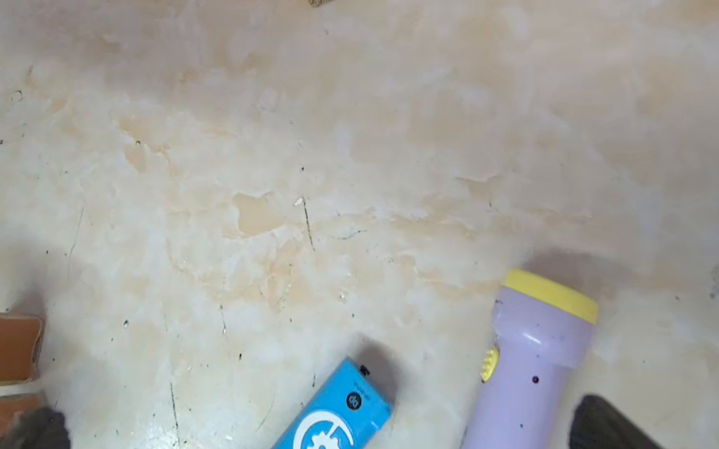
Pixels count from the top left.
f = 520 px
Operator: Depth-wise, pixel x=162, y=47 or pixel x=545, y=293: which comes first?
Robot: pixel x=545, y=293
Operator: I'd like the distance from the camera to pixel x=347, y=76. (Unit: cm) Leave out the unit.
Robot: 35.9
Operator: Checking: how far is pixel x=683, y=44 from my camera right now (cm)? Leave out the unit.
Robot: 31.7
